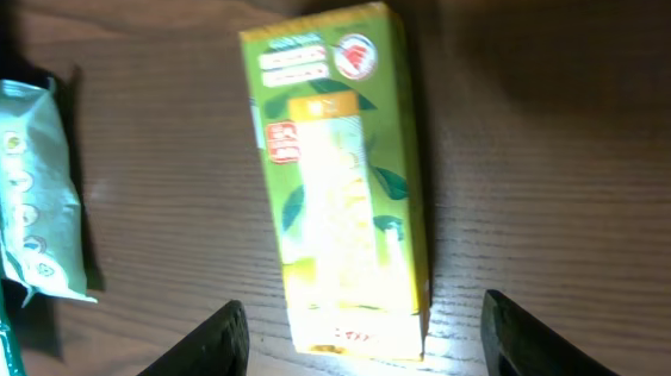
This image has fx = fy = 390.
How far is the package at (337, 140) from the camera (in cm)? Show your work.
True span ≈ 13.0 cm
Endpoints: (318, 15), (370, 356)
Span in pixels = sqrt((370 - 318)^2 + (356 - 15)^2) = 345 px
Distance = focal length * true span / span in pixels = 390 * 13.0 / 345 = 14.7 cm
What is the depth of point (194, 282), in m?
0.22
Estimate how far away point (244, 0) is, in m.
0.17
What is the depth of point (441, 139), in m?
0.17
